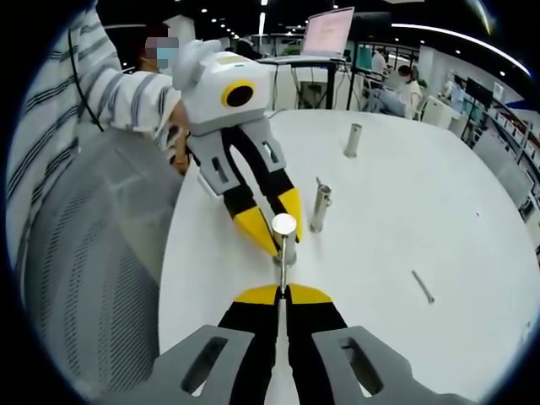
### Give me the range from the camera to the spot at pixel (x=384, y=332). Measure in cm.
12.3

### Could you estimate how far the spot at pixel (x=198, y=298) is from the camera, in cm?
15.5

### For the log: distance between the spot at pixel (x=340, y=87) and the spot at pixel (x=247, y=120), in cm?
200.0

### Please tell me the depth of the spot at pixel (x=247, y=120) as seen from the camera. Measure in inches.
6.1

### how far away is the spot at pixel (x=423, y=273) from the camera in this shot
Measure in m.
0.157

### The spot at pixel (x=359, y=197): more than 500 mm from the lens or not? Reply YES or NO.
NO

